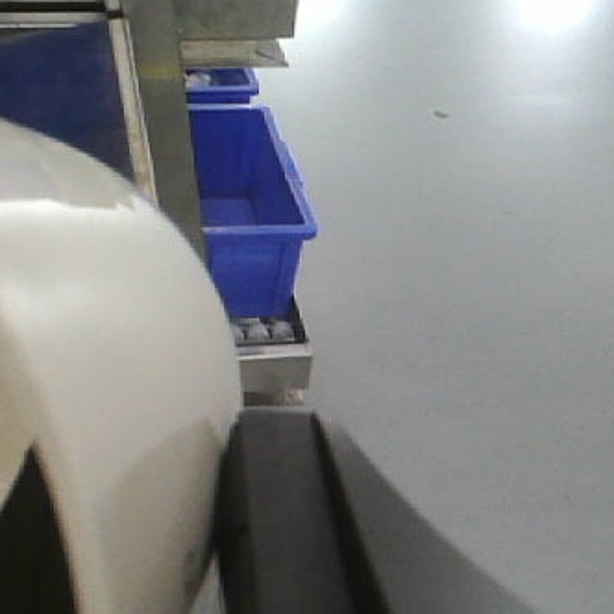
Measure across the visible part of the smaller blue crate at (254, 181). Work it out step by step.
Physical span ≈ 34.4 cm
Edge pixels: (245, 107), (271, 314)
Span in the image = √((271 - 245)² + (314 - 107)²) = 209 px
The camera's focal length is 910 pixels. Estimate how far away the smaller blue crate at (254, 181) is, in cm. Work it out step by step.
Depth = focal length · physical span / span in the image = 910 · 34.4 / 209 = 149.8 cm
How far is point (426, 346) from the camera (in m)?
1.578
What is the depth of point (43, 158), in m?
0.116
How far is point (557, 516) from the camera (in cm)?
133.4
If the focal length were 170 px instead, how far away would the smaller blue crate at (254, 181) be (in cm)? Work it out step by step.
Depth = focal length · physical span / span in the image = 170 · 34.4 / 209 = 28.0 cm
